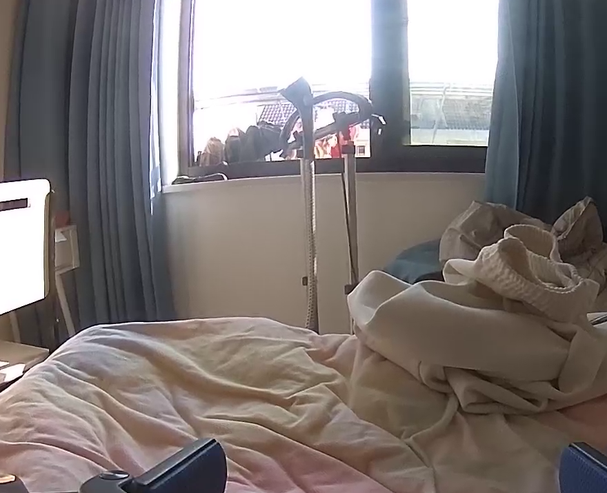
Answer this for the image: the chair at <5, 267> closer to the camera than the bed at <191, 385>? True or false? False
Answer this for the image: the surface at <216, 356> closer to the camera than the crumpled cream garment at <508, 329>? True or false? False
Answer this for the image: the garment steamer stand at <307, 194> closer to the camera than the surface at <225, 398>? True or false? False
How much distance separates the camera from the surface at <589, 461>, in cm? 10.6 centimetres
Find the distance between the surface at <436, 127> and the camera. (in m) 1.907 metres
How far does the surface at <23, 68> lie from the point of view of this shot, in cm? 181.2 centimetres
